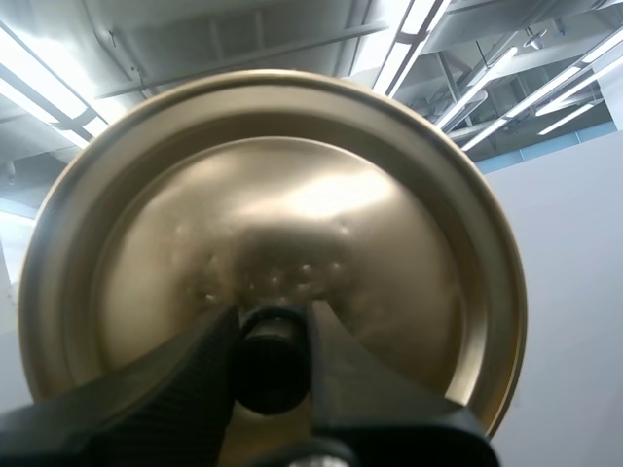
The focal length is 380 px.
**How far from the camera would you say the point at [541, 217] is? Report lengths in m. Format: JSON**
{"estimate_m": 0.567}

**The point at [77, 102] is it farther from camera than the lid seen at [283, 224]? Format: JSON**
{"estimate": true}

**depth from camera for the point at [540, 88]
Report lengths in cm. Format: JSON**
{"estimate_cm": 465.2}

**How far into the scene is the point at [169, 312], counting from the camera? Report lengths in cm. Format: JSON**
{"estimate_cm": 14.5}

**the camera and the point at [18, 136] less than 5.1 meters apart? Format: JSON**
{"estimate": true}

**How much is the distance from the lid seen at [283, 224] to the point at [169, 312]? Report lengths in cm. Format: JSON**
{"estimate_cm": 5.6}

